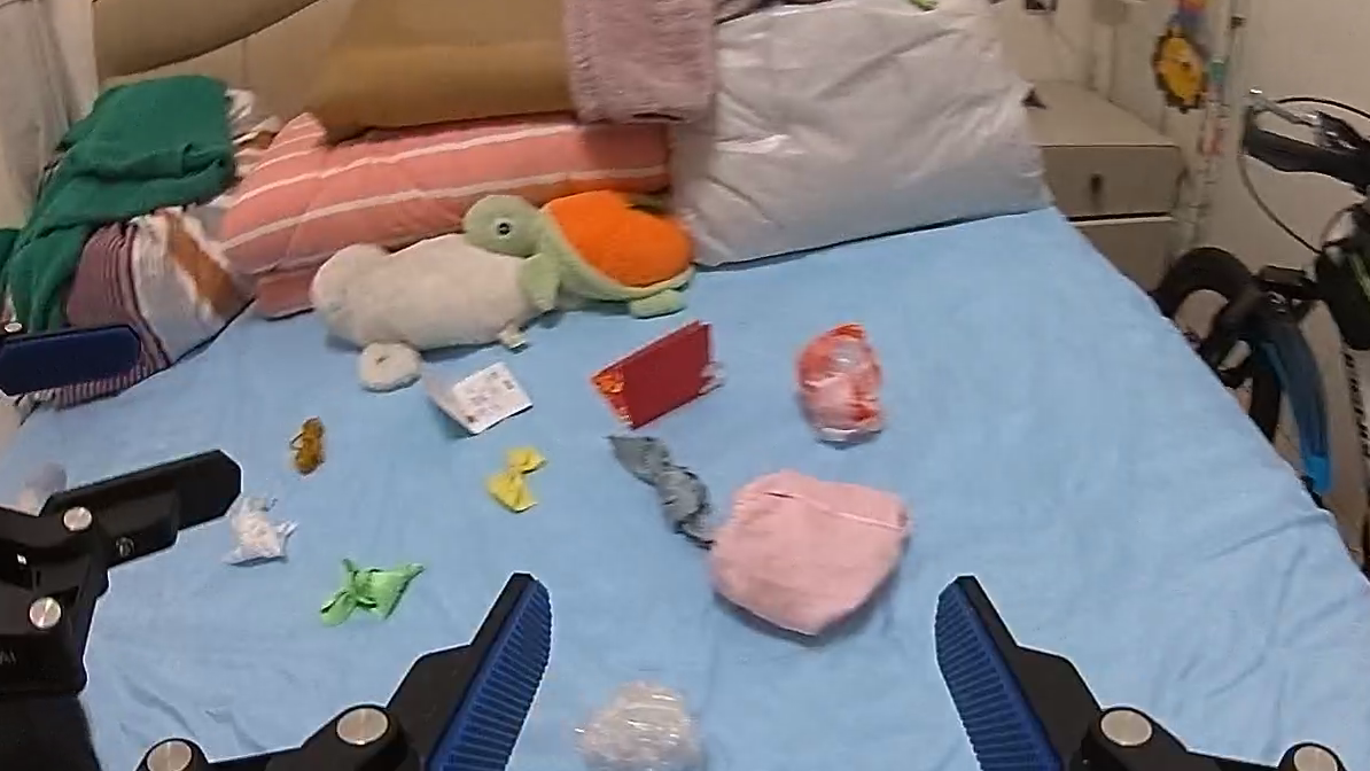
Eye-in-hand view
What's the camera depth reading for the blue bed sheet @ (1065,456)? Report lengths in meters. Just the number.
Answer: 0.564
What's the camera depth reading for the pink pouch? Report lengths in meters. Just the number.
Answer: 0.451
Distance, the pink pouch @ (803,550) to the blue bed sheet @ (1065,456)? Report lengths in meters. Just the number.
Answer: 0.268
